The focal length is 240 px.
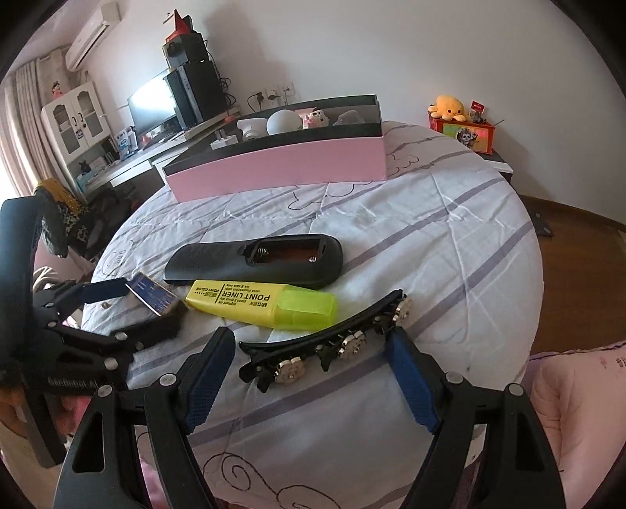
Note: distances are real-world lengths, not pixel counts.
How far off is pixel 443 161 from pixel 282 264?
8.64 inches

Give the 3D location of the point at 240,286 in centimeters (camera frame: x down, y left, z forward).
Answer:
(1.1, 4.1, 14.2)

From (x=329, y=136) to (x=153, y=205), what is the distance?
293mm

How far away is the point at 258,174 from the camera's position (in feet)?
0.804

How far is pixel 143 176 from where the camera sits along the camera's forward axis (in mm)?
1775

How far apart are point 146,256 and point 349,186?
0.735 ft

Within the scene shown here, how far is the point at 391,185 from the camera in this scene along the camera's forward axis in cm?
20.4

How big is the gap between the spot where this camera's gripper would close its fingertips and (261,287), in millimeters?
39

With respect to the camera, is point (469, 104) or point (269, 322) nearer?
point (269, 322)

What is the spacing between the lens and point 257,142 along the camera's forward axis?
0.219 meters

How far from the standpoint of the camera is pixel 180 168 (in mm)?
259

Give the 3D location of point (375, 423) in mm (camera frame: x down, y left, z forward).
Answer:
(65, -28, 83)

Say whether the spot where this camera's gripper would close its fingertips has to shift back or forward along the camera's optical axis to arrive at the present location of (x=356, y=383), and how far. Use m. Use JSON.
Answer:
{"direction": "back", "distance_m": 0.031}

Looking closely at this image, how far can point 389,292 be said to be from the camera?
12.8cm

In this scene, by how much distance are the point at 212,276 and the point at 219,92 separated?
55.93 inches

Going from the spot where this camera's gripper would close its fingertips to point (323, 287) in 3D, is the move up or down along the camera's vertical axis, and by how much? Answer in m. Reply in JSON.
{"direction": "up", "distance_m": 0.025}

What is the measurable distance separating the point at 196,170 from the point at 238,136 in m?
0.208

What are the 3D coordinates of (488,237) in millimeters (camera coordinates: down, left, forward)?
(-23, -129, 137)

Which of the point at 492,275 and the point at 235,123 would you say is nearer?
the point at 492,275

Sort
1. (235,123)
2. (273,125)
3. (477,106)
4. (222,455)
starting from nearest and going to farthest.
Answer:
(222,455), (273,125), (235,123), (477,106)

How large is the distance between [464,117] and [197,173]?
1163 mm

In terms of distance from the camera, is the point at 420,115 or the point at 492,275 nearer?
the point at 492,275

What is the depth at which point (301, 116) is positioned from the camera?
0.346 meters

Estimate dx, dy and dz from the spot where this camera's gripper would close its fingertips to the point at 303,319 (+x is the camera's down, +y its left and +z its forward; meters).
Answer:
(-0.011, 0.004, -0.010)

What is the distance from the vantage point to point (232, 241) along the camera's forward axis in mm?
199

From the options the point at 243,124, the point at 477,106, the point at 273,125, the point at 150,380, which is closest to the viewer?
the point at 150,380

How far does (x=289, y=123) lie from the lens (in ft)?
0.806
